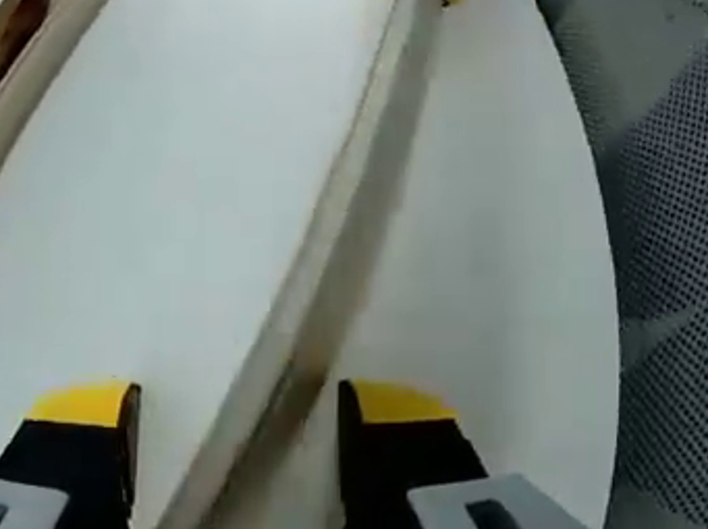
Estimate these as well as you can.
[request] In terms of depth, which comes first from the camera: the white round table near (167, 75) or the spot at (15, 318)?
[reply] the spot at (15, 318)
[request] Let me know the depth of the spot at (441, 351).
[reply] 14.2 cm
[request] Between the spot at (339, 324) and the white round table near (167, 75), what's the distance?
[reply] 13.0 cm
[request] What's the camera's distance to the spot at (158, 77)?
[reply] 16.6 cm
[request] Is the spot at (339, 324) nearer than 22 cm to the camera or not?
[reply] yes
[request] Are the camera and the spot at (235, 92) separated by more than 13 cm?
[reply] yes
